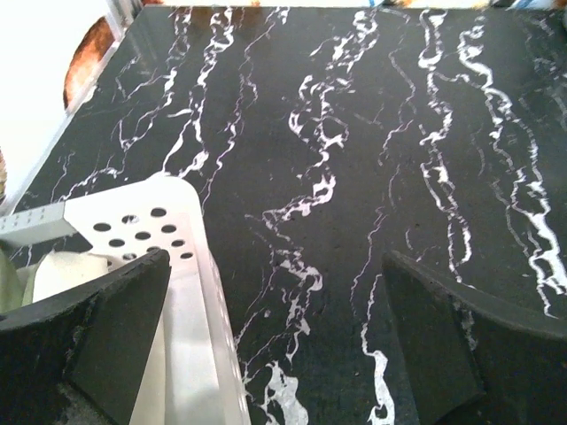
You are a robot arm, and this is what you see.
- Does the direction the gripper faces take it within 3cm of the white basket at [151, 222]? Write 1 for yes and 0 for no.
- 0
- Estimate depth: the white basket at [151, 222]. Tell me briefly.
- Looking through the camera, the white basket at [151, 222] is about 18.3cm away.
